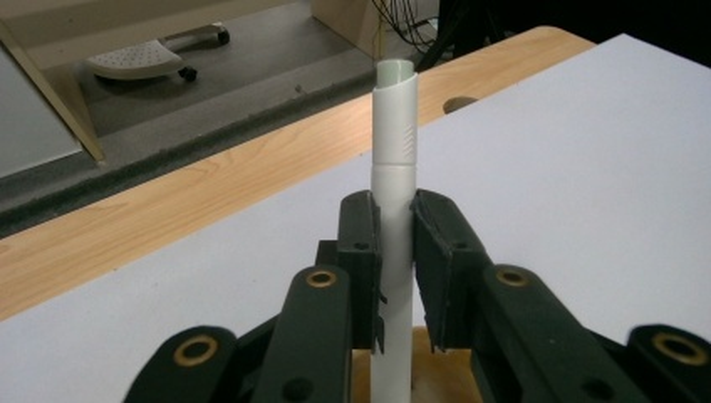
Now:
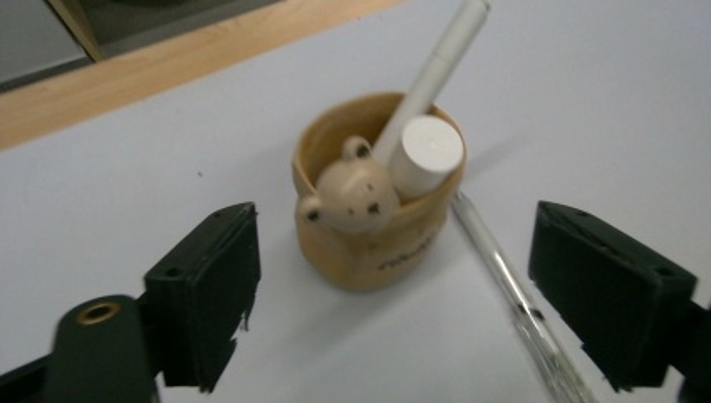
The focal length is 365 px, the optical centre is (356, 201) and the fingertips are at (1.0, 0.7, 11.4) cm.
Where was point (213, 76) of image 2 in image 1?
[199, 234]
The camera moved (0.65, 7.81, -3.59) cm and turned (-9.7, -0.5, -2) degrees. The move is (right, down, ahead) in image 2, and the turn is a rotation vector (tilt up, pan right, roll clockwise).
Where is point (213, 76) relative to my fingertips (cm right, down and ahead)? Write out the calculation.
Match in image 1: (199, 234)
Lens distortion: small
Corrected for the turn = (199, 234) rotated by (9.7, 0.5, 2) degrees = (203, 167)
Disparity in y = 167 - 76 = 91 px
Pixels from centre = 167 - 201 = -34 px
Depth = (focal length · move down - pixels from centre · move ahead) / disparity = (365 · 7.81 - (-34) · (-3.59)) / 91 = (2850.65 - 122.06) / 91 = 2728.59 / 91 = 30.0 cm
Right of the camera = (x - centre x) · depth / focal length = (213 - 356) · 30.0 / 365 = -11.8 cm
Down from the camera = (y - centre y) · depth / focal length = (76 - 201) · 30.0 / 365 = -10.3 cm
From the fingertips = (right, down, depth) - fingertips = (-11.8, -10.3, 30.0) - (1.0, 0.7, 11.4) = (-12.8, -11.0, 18.6) cm
If I closed now, would that point be between the fingertips? no
